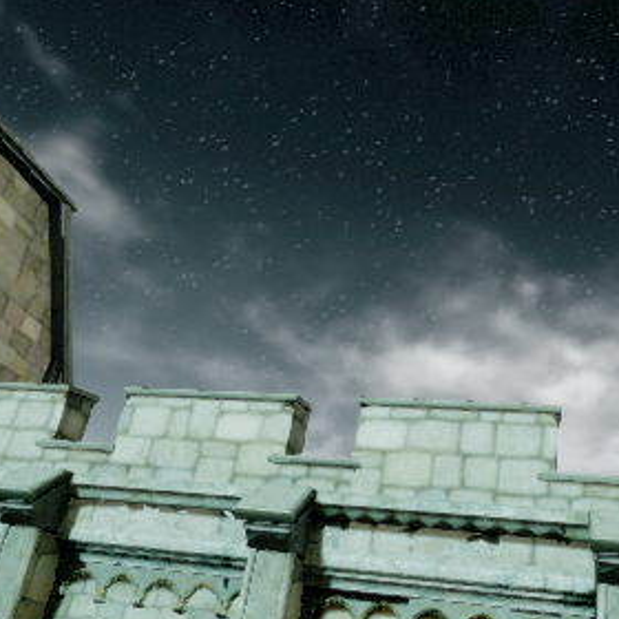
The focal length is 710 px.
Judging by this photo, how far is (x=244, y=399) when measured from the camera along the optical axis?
899 centimetres

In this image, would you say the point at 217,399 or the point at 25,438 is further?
the point at 25,438

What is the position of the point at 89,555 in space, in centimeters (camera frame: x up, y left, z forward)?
(-307, 265, 866)

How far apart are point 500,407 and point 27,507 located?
5.61 m

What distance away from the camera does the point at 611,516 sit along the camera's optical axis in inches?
254

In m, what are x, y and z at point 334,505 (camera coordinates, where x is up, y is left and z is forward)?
(-2.24, -0.30, 7.72)

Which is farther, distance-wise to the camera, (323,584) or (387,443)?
(387,443)

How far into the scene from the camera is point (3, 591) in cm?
821

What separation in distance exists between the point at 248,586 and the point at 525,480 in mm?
3185

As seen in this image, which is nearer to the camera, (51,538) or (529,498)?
(529,498)

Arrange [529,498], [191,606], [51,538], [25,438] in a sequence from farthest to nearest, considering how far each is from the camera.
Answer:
1. [25,438]
2. [51,538]
3. [191,606]
4. [529,498]

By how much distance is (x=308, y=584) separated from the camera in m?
7.62

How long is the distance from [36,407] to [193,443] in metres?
2.48

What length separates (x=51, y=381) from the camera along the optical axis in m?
17.4

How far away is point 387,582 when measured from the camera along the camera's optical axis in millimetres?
7305

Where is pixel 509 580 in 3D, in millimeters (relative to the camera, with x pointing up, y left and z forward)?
(-2812, -2063, 6799)

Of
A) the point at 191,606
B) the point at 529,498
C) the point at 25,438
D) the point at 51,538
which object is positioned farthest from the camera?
the point at 25,438

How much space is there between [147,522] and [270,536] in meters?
1.88

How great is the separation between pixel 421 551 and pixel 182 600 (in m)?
2.85

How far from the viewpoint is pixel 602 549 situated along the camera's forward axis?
240 inches

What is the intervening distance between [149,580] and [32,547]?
140 centimetres

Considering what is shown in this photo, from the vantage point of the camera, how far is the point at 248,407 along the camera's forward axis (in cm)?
892

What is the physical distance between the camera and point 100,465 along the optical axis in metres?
9.14
